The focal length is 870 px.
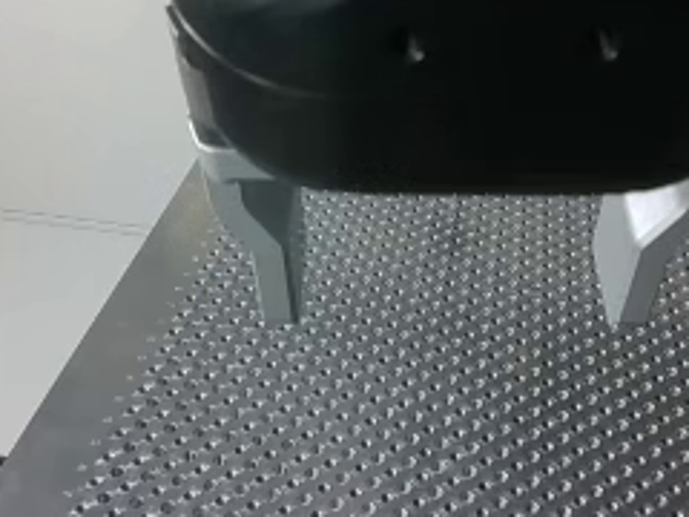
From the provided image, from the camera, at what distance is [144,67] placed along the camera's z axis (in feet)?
5.37

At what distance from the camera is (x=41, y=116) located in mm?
1747

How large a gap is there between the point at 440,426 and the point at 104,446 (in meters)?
0.22

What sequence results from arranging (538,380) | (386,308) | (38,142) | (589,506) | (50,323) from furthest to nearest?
(38,142) → (50,323) → (386,308) → (538,380) → (589,506)

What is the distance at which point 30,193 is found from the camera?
74.06 inches

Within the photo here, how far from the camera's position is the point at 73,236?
1906 mm

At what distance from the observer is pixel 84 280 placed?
1787mm

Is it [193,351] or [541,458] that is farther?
[193,351]

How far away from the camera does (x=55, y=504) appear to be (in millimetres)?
542

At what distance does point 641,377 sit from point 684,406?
0.04 metres

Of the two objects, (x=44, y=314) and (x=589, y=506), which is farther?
(x=44, y=314)

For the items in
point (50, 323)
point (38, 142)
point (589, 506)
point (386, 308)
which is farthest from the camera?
point (38, 142)

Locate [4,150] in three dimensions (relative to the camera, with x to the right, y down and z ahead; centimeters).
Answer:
(-68.8, -21.9, 181.6)

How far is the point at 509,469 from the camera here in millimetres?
563

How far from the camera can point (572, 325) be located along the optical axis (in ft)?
2.21

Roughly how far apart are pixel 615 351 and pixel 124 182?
4.465 ft

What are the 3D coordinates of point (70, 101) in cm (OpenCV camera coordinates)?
(-52.5, -30.1, 171.2)

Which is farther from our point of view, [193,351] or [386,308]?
[386,308]

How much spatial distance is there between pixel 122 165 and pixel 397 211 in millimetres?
1124

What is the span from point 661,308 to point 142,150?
127.9cm

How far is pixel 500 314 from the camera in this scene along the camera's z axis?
0.68 meters

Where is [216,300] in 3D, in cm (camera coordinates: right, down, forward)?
(-10.0, 3.3, 69.4)

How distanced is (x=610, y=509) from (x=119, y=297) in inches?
15.59
